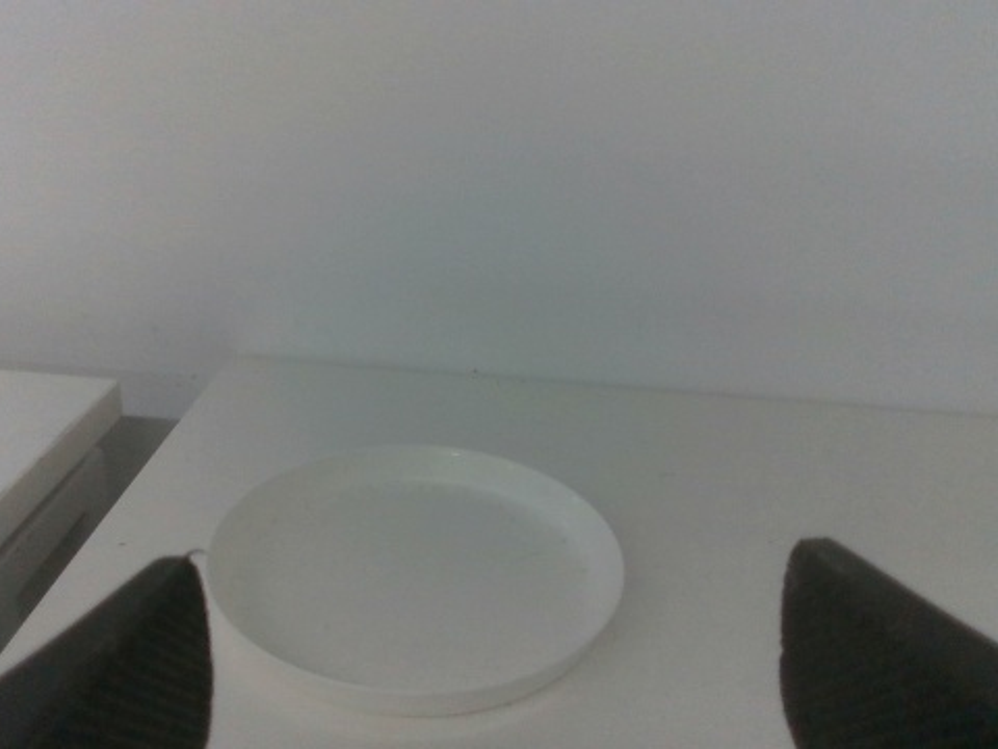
Depth-wise, along the approach, the white bowl at 414,573 lies in front of the fingers by 26.9 cm.
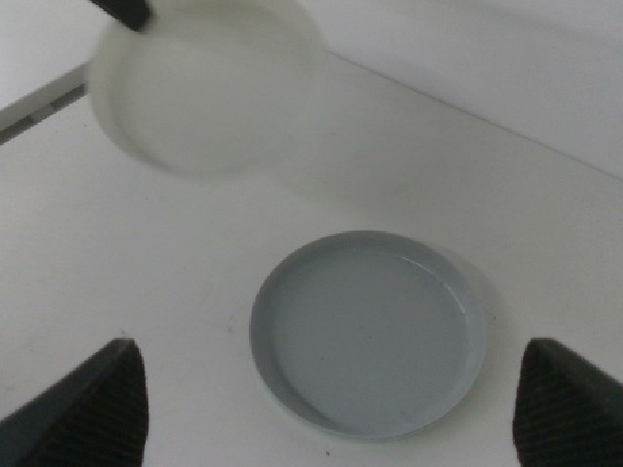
Depth-wise, along the approach, the white bowl at 205,73 lies in front of the fingers by 40.0 cm.
